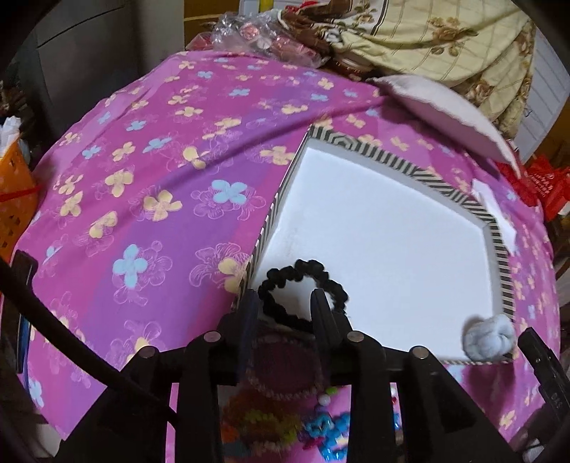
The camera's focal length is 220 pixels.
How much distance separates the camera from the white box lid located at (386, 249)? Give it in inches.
Approx. 8.3 inches.
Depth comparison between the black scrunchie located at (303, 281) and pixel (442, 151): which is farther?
Pixel (442, 151).
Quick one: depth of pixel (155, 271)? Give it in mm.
Approx. 169 millimetres.
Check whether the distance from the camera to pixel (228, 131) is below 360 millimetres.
Yes.
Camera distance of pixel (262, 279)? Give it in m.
Approx. 0.177 metres.
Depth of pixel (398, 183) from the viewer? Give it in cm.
Approx. 26.4 centimetres.
